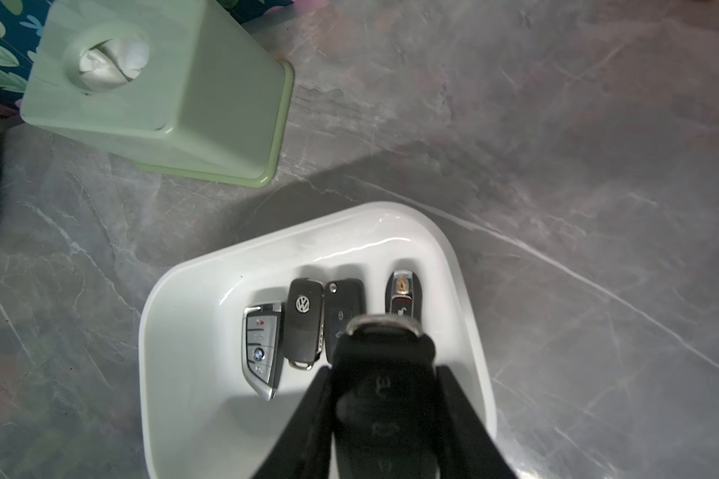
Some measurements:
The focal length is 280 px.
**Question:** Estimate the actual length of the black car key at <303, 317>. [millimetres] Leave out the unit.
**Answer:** 72

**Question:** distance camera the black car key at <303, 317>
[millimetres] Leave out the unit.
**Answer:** 232

